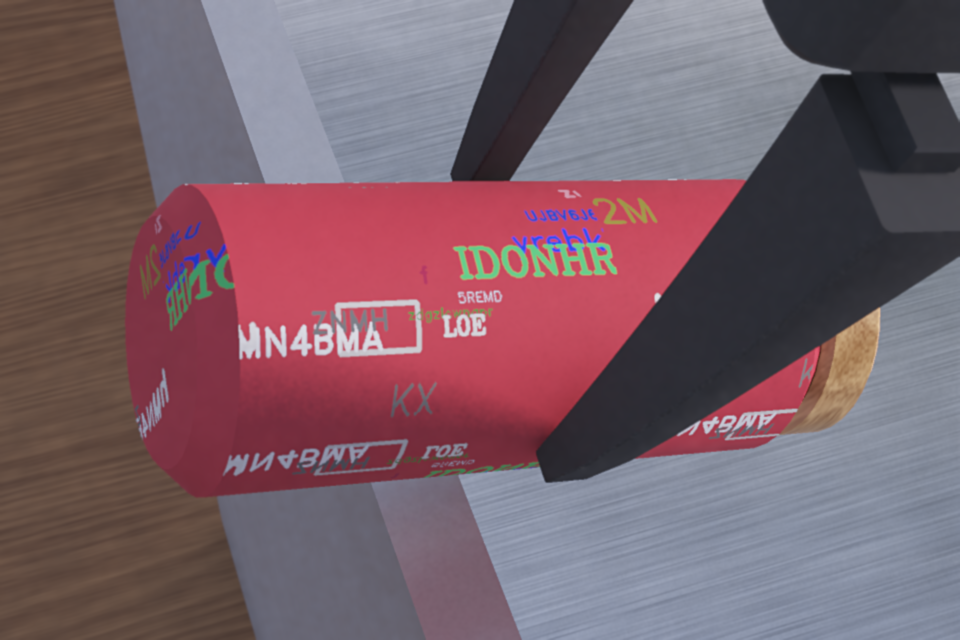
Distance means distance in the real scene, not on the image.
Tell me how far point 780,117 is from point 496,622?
33.5cm

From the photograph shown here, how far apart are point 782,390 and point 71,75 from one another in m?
1.47

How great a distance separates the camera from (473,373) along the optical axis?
341 mm

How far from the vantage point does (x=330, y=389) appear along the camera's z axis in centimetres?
32.8

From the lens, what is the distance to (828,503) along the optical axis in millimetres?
575

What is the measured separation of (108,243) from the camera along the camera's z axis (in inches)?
63.73

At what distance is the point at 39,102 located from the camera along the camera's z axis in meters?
1.73

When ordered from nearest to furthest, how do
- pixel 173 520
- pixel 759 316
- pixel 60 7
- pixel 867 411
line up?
1. pixel 759 316
2. pixel 867 411
3. pixel 173 520
4. pixel 60 7

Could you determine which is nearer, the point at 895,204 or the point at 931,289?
the point at 895,204

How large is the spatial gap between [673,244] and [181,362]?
103 mm

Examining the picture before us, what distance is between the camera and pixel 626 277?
35.6 centimetres

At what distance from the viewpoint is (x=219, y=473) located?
1.086ft

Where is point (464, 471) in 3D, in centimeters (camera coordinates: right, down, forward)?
(-0.3, 3.1, 36.2)

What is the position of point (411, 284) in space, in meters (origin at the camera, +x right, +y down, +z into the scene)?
(-0.013, -0.007, 0.335)

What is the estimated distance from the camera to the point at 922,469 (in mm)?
583

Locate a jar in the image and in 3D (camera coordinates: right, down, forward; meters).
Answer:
(419, 327), at (-0.011, 0.001, 0.334)

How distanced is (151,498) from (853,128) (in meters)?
1.25

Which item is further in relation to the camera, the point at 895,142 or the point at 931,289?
the point at 931,289
